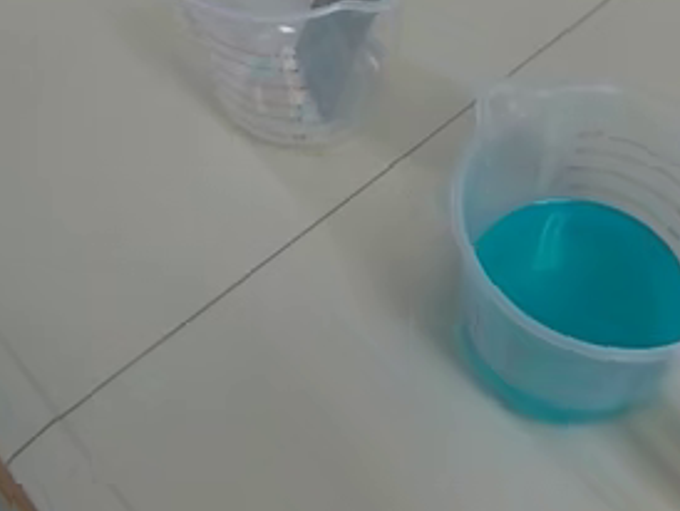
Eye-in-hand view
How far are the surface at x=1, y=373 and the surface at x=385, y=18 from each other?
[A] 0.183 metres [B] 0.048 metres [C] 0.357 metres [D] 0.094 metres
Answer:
A
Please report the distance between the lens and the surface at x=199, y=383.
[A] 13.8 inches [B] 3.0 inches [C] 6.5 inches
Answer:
A
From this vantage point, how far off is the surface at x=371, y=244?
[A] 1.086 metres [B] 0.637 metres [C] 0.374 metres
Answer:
C
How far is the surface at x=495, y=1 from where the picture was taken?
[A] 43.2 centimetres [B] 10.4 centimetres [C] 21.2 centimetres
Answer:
A
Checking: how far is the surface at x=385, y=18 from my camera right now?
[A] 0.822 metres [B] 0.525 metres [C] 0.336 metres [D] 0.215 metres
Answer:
C
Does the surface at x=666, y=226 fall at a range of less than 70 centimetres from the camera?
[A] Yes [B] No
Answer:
A
